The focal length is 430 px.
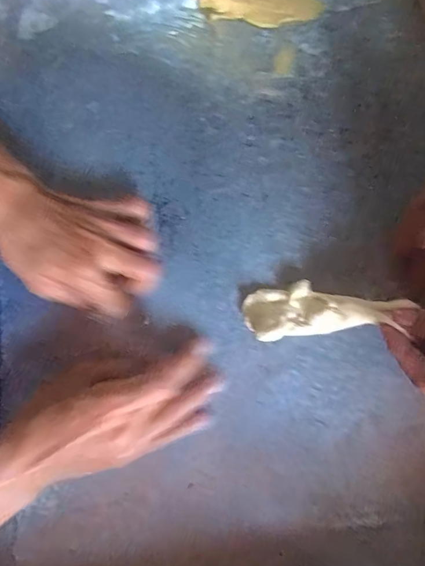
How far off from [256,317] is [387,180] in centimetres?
17.0

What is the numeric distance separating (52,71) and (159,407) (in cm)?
31.1

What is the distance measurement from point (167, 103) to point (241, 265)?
0.535 feet

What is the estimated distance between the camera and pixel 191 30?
0.386 meters

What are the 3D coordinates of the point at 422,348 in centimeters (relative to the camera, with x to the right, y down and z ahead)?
(15.1, 4.6, 30.9)

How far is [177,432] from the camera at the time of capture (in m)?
0.348

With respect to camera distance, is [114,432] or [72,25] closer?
[114,432]

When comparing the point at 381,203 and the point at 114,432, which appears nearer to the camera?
the point at 114,432

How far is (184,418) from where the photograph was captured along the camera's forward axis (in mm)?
346

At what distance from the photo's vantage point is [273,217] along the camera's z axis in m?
0.368

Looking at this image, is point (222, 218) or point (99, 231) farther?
point (222, 218)

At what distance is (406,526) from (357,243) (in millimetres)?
224

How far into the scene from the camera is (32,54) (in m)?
0.385

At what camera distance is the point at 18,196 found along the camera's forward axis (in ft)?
1.042

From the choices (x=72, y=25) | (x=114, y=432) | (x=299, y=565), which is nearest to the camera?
(x=114, y=432)

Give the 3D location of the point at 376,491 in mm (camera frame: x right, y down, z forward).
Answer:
(129, 162, 352)

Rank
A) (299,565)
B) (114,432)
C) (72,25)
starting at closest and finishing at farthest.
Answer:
(114,432) → (299,565) → (72,25)

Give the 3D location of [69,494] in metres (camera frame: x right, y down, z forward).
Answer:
(-0.109, 0.161, 0.353)

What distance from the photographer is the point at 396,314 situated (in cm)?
32.0

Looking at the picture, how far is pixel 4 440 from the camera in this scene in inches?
12.09

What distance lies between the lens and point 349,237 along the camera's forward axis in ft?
1.196

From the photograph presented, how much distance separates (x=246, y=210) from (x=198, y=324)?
4.20 inches

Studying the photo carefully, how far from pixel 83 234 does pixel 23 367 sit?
124 mm
